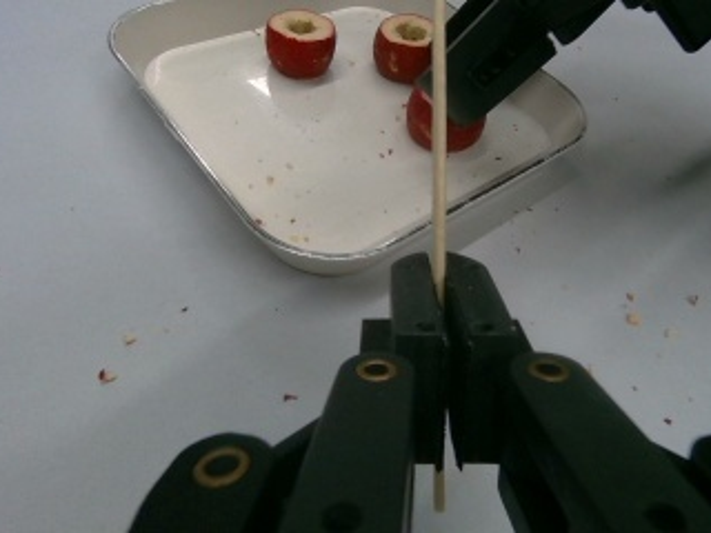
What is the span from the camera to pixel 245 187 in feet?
0.550

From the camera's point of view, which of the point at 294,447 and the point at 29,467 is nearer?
the point at 294,447

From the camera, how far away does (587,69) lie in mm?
250

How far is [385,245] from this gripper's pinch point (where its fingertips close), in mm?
30

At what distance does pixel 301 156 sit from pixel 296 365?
0.081 meters

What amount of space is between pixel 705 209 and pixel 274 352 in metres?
0.186

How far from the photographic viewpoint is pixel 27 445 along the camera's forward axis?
0.383 feet

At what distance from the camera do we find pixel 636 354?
0.148m

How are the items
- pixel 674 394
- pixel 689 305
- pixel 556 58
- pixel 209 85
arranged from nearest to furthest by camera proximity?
pixel 674 394 → pixel 689 305 → pixel 209 85 → pixel 556 58

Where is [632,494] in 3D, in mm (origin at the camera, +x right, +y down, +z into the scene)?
(27, 23, 46)

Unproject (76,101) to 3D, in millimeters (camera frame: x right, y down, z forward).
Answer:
(-105, -62, 187)

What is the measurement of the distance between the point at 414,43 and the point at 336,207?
85 millimetres

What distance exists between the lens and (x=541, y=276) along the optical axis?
0.535ft

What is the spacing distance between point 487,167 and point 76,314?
148mm

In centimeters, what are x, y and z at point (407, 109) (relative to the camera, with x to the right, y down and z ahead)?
(2.1, -6.1, 18.6)

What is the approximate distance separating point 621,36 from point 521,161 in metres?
0.157

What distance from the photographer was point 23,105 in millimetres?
183

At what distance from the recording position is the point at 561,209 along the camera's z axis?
184 millimetres

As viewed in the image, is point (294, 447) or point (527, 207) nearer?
point (294, 447)

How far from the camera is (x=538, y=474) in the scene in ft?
0.209

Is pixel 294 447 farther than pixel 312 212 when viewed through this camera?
No

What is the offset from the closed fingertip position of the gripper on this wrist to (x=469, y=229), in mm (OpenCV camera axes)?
(25, -21, 59)

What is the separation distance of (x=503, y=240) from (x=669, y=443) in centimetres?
8.0

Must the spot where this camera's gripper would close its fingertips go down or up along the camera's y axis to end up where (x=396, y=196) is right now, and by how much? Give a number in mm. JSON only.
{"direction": "up", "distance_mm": 33}

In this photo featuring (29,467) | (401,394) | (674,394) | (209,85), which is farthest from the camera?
(209,85)

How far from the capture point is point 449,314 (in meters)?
0.085

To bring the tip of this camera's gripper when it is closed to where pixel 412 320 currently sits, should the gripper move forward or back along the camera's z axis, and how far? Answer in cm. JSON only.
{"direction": "back", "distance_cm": 3.3}
